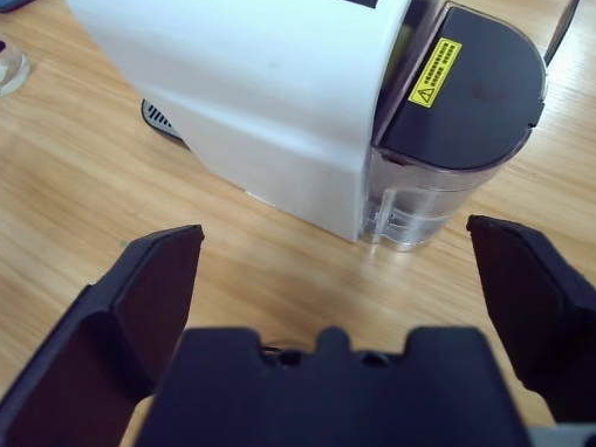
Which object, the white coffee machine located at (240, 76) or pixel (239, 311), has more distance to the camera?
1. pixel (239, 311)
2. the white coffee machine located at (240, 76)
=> 1. pixel (239, 311)
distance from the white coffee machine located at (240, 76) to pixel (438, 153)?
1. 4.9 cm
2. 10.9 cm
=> 2. 10.9 cm
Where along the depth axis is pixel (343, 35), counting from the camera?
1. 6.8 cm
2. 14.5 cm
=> 2. 14.5 cm
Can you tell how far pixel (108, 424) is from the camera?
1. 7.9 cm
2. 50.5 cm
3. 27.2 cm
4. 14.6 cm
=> 1. 7.9 cm
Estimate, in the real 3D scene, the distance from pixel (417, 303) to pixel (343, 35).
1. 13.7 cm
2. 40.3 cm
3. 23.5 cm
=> 3. 23.5 cm
